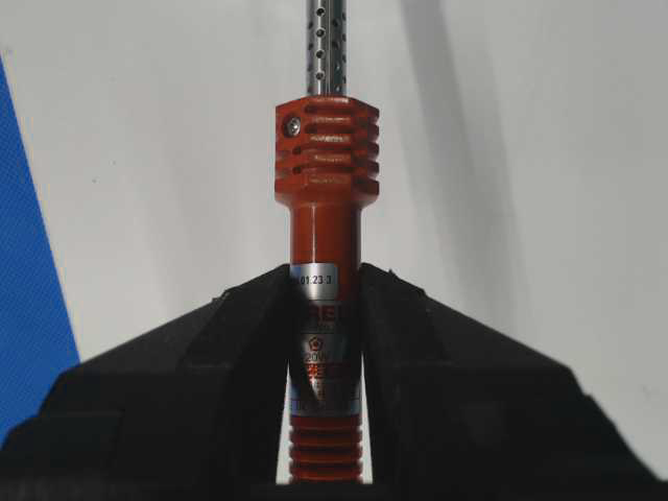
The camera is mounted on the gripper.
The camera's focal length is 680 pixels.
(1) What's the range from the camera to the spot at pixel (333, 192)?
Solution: 14.9 centimetres
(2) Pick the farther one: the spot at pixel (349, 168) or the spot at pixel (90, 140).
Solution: the spot at pixel (90, 140)
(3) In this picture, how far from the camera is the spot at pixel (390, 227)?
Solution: 23.2 centimetres
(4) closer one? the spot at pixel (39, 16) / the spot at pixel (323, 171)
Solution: the spot at pixel (323, 171)
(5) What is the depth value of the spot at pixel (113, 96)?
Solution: 22.2 centimetres
